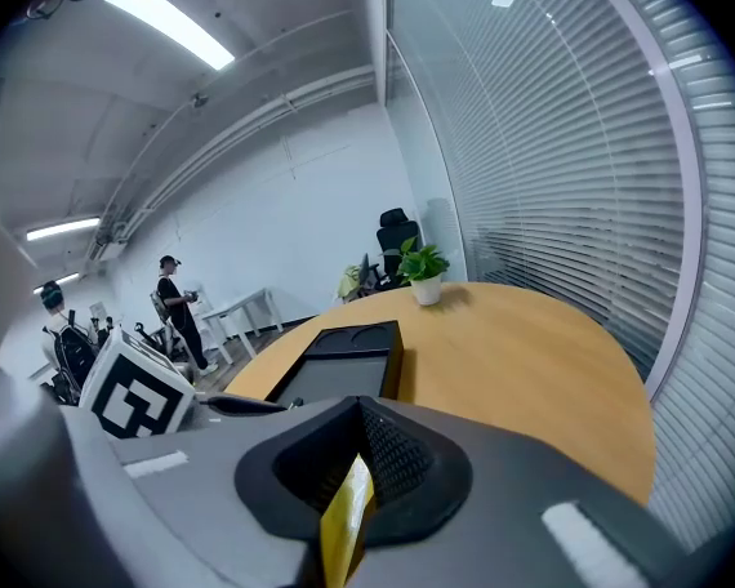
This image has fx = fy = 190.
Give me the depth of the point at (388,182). ~220 centimetres.
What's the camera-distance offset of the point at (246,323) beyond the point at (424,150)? ~180 centimetres.
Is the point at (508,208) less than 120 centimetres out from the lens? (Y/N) Y.
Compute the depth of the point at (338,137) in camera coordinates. ~206 centimetres.
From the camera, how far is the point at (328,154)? ~214 centimetres.
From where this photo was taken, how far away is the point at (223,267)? ~269 centimetres.
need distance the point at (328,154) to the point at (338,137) ~26 centimetres.
